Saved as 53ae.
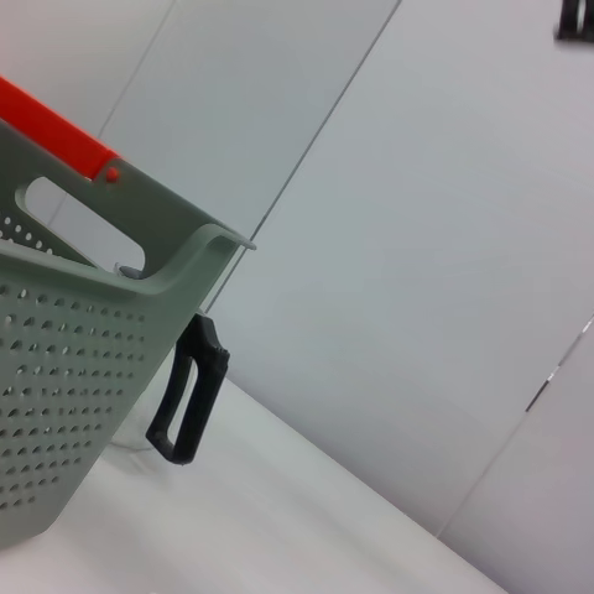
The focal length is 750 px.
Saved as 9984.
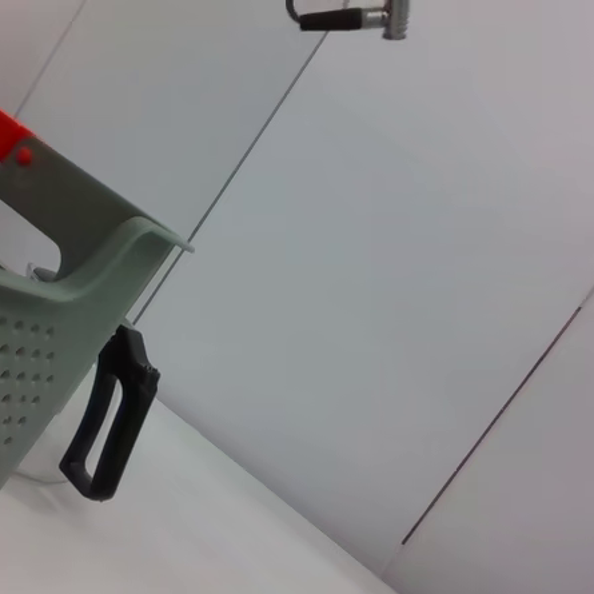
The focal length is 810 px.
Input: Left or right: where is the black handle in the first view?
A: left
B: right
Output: A: left
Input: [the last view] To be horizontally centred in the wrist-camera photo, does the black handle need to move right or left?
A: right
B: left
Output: A: right
